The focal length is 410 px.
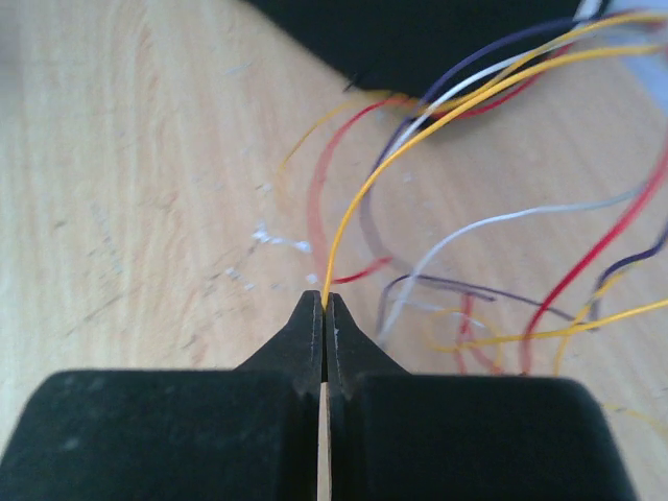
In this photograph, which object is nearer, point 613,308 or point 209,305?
point 209,305

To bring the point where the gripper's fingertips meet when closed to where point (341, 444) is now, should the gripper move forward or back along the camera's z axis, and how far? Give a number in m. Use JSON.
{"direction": "back", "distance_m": 0.096}

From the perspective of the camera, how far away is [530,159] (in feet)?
1.258

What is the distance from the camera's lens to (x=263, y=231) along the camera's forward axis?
0.912ft

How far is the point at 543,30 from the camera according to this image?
386 millimetres

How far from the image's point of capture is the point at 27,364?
0.208 meters

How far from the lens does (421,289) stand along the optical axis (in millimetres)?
288

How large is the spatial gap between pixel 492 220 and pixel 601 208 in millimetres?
127

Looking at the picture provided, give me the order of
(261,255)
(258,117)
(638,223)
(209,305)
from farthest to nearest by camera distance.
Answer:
(638,223) > (258,117) > (261,255) > (209,305)

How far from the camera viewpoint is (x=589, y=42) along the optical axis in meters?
0.521

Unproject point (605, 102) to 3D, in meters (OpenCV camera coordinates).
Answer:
(0.308, -0.171, 0.462)

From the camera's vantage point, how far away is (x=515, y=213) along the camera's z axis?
0.346 metres

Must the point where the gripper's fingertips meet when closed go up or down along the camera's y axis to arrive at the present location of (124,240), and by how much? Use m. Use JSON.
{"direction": "up", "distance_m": 0.025}

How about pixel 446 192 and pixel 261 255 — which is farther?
pixel 446 192

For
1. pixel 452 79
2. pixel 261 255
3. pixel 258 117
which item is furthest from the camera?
pixel 452 79

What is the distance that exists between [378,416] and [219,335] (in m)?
0.221

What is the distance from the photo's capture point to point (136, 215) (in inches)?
10.22

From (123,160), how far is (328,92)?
0.177 m

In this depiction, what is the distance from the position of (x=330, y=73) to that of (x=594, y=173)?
273 millimetres

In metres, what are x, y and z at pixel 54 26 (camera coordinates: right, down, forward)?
(-0.218, -0.175, 0.314)

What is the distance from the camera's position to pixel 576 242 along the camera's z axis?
13.73 inches

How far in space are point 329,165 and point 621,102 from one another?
0.385 metres

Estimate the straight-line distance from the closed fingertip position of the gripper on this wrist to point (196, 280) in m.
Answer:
0.129

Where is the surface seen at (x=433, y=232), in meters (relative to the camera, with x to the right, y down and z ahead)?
(0.075, -0.016, 0.314)

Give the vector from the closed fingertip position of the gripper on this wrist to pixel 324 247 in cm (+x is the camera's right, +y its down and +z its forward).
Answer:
(-0.3, -2.1, 13.5)

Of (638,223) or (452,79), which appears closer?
(452,79)

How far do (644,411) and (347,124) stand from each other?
31.0 centimetres
